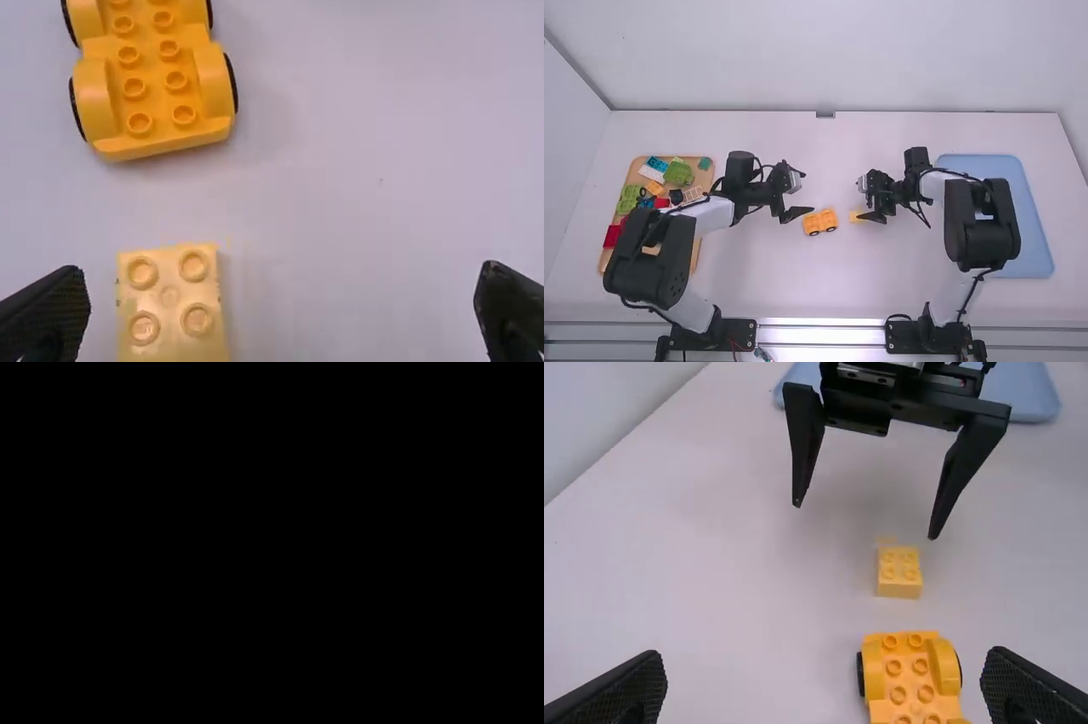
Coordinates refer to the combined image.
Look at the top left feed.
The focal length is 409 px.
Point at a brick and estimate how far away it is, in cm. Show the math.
Pixel: (170, 319)
Endpoints: (117, 313), (222, 312)
Span in the image = √((222 − 117)² + (313 − 312)²) = 105 px
True span ≈ 3.2 cm
Distance from the camera = focal length × true span ÷ span in the image = 409 × 3.2 ÷ 105 = 12.5 cm
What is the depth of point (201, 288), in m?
0.13
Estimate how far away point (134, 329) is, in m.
0.12
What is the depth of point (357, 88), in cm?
19.8
